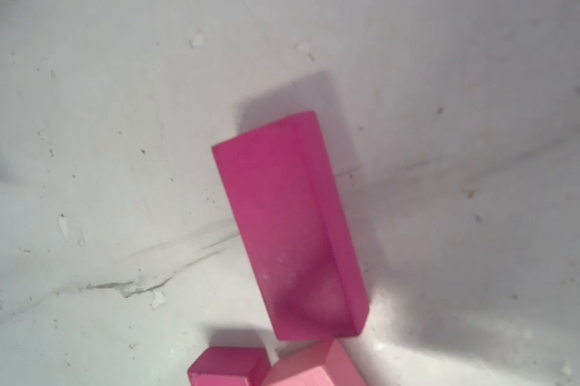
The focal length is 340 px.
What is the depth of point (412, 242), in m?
0.098
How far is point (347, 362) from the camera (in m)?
0.114
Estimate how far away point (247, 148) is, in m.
0.092
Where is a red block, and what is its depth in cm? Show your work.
Position in the image: (273, 164)
Edge pixels: (262, 127), (324, 338)
Size in the image = sqrt((324 - 262)^2 + (338 - 127)^2) = 220 px
Actual size: about 5.9 cm
Distance = focal length * actual size / size in the image = 340 * 5.9 / 220 = 9.1 cm
